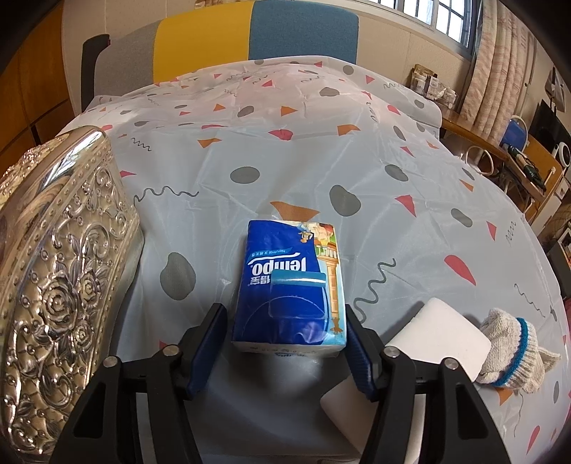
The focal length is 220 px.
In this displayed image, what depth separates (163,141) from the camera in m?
0.24

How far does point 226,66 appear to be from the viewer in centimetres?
51.6

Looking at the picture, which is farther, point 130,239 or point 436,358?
point 130,239

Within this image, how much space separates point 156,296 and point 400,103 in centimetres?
64.6

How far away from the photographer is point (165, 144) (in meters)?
0.24

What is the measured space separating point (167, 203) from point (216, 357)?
0.13 metres

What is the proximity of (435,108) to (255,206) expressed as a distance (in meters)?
0.63

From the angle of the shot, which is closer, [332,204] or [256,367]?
[256,367]

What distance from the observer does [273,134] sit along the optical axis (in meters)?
0.25

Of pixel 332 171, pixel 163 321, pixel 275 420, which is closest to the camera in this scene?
pixel 275 420

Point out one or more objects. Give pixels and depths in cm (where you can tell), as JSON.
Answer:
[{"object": "silver embossed box", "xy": [61, 268]}, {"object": "knitted glove", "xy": [514, 353]}, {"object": "blue Tempo tissue pack", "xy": [289, 282], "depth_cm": 10.4}, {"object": "white sponge block", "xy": [442, 333], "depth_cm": 9.6}]

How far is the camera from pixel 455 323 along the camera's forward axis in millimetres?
99

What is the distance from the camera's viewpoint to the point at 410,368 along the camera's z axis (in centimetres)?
6.1

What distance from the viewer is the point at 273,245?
0.387ft

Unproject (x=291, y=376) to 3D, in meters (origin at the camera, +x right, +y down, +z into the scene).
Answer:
(0.006, 0.065, 0.099)

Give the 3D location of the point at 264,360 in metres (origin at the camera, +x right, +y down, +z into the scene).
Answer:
(-0.008, 0.057, 0.103)

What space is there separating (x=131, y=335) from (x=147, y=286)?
0.111 feet

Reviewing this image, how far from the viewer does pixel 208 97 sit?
0.39 meters
